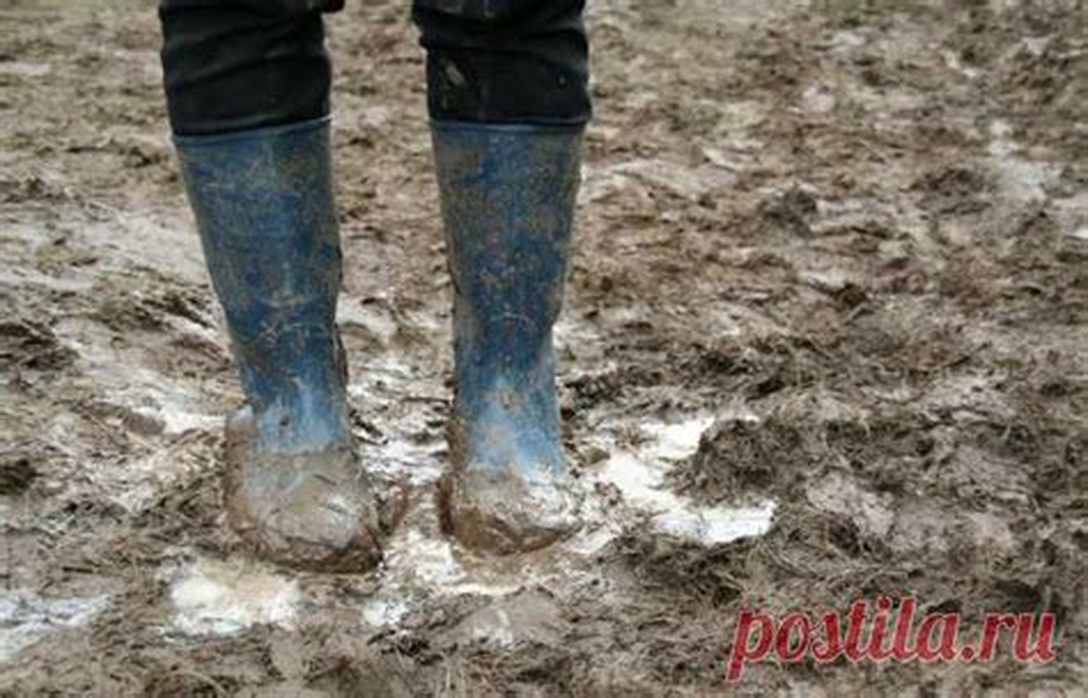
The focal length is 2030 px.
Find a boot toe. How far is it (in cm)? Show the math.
Position in the image: (304, 508)
Edges: (226, 478), (379, 538)
Apparent size = √((379 - 226)² + (538 - 478)²) = 164 px
Physical size ≈ 13.5 cm
Depth = focal length · physical size / apparent size = 2030 · 13.5 / 164 = 167.1 cm
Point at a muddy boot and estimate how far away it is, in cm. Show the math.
Position in the image: (283, 345)
Edges: (251, 134), (315, 565)
Apparent size = √((315 - 251)² + (565 - 134)²) = 436 px
Physical size ≈ 35.8 cm
Depth = focal length · physical size / apparent size = 2030 · 35.8 / 436 = 166.7 cm
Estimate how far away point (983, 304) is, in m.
2.171
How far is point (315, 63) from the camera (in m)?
1.627
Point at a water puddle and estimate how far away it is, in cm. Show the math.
Position in the image: (230, 598)
Edges: (171, 598), (299, 598)
Apparent size = 299 - 171 = 128 px
Physical size ≈ 10.3 cm
Depth = focal length · physical size / apparent size = 2030 · 10.3 / 128 = 163.4 cm
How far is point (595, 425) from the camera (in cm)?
192.1
